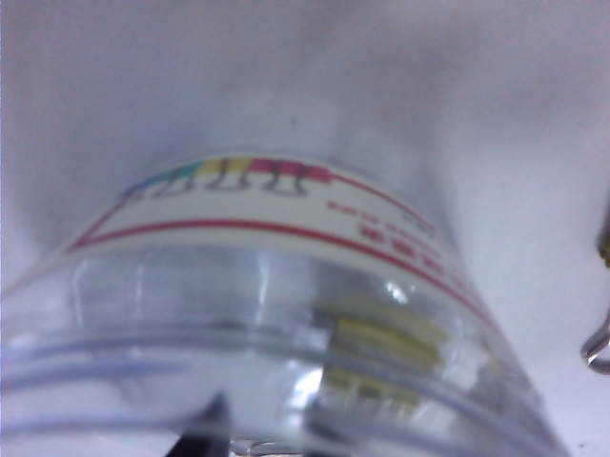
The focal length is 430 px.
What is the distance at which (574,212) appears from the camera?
0.099 metres

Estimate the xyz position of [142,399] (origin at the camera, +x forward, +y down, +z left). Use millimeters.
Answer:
(116, 46, 45)

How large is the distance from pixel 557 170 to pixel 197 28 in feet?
0.263

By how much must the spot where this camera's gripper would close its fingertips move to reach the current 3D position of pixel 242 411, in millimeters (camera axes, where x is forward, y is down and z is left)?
(19, 12, 9)

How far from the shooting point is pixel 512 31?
0.271 feet

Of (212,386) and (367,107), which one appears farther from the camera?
(212,386)

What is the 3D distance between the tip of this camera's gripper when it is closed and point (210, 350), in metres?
0.019

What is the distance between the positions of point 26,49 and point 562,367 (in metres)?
0.150

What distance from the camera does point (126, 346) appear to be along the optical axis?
0.352 ft

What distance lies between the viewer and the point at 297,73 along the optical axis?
0.087 metres

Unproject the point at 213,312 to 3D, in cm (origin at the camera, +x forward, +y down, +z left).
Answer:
(10.0, 2.0, 2.3)

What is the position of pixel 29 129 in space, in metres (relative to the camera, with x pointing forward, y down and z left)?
(0.092, -0.021, 0.060)

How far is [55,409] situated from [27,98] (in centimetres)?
8.4

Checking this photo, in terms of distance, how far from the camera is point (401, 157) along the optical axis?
0.094 m

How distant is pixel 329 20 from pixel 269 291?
57 mm

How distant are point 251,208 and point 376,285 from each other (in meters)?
0.033

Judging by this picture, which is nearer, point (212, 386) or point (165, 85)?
point (165, 85)

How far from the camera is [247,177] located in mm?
91

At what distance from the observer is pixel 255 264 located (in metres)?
0.094

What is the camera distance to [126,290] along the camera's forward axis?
10.1 centimetres

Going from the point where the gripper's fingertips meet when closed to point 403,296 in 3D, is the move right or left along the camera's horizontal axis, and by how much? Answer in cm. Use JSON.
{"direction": "right", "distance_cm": 3.0}

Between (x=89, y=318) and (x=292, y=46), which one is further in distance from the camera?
(x=89, y=318)

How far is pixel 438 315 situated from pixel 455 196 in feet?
0.093

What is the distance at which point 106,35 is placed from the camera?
8.4 cm
